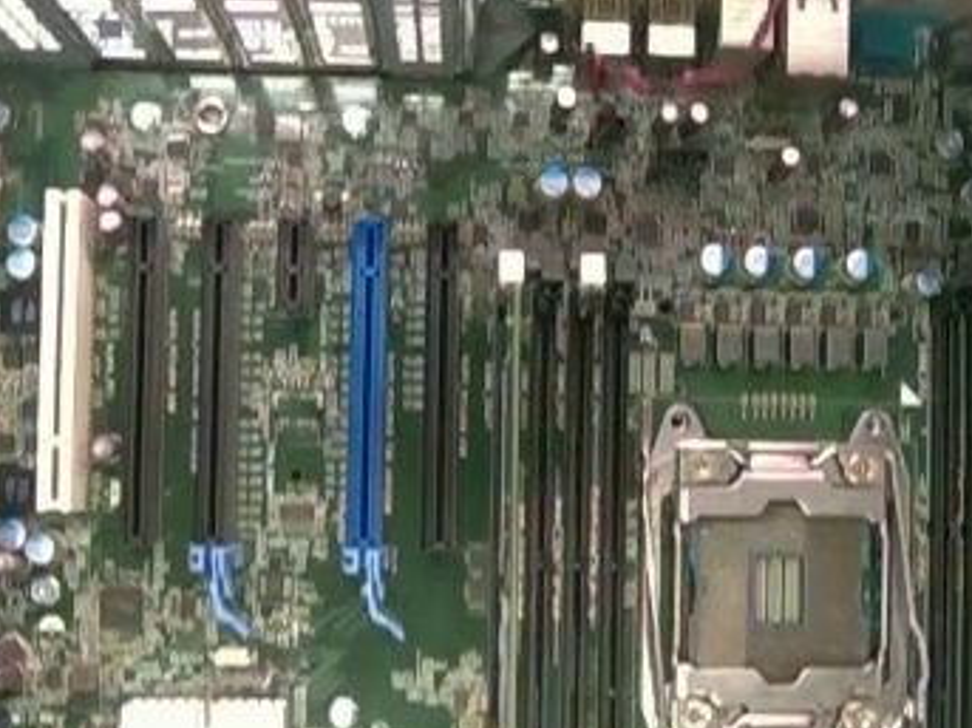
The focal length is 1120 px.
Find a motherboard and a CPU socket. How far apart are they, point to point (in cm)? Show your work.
Motherboard: pixel (542, 457), depth ≈ 31.2 cm
CPU socket: pixel (783, 635), depth ≈ 31.3 cm
Difference in the image plane ≈ 8.4 cm
Depth difference = 31.3 - 31.2 = 0.1 cm
Total distance = √(difference in the image plane² + depth difference²) = √(8.4² + 0.1²) = 8.4 cm
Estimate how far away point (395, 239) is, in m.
0.314
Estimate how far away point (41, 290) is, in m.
0.305
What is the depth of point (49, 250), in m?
0.296
